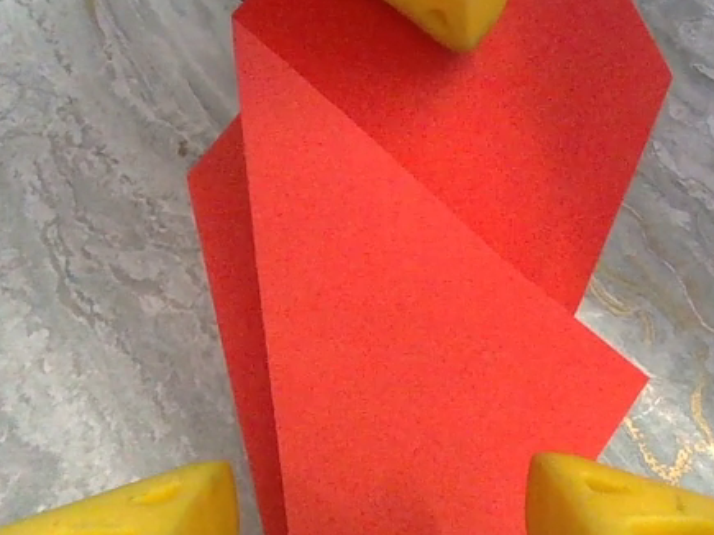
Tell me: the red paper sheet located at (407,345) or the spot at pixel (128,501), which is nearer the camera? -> The spot at pixel (128,501)
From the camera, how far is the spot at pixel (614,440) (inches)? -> About 5.5 inches
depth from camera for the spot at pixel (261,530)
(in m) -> About 0.126 metres
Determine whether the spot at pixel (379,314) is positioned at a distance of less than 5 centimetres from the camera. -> No
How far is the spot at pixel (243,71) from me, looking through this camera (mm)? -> About 101 millimetres
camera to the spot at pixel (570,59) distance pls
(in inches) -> About 6.0 inches
